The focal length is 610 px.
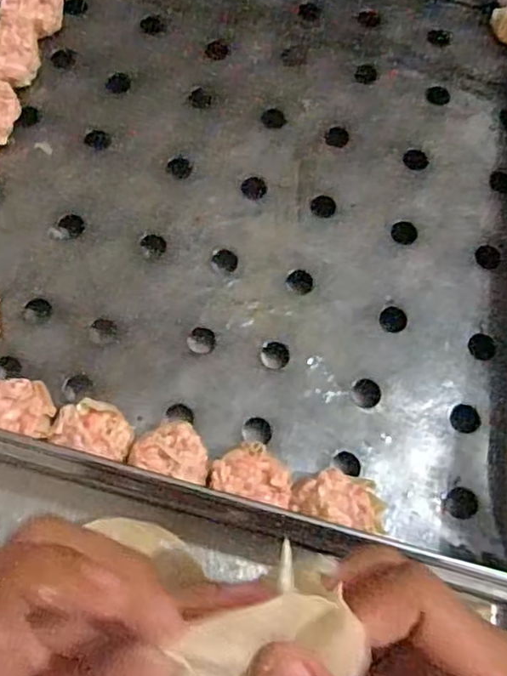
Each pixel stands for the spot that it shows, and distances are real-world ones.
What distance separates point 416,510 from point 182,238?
0.203 meters

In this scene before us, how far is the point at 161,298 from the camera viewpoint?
35.3 centimetres

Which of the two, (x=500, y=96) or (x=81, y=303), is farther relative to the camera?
(x=500, y=96)

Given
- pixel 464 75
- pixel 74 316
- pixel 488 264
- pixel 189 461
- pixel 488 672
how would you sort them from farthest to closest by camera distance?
pixel 464 75 → pixel 488 264 → pixel 74 316 → pixel 189 461 → pixel 488 672

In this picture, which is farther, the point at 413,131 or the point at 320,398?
the point at 413,131

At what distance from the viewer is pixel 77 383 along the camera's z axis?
1.078ft

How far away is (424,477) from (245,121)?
0.804 feet

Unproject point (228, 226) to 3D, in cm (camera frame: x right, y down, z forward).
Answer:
(-1.7, -7.0, 37.3)

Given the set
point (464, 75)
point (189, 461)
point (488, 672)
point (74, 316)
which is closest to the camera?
point (488, 672)

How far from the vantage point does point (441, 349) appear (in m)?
0.362

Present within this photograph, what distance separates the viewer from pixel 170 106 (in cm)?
39.3

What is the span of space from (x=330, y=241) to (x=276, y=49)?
14.6 cm

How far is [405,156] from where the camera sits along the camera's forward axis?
400 mm

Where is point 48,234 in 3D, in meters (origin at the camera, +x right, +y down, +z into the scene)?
(-0.125, -0.064, 0.358)

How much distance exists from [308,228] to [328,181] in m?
0.036

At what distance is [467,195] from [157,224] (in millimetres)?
196

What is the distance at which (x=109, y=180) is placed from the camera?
0.374 meters

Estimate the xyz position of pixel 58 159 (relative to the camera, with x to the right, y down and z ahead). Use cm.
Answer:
(-12.4, -11.4, 37.2)

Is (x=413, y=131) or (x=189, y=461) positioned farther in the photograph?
(x=413, y=131)

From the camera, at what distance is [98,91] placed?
390 mm

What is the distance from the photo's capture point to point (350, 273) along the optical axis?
0.373m

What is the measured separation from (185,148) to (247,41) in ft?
0.314

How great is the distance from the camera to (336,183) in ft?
1.285
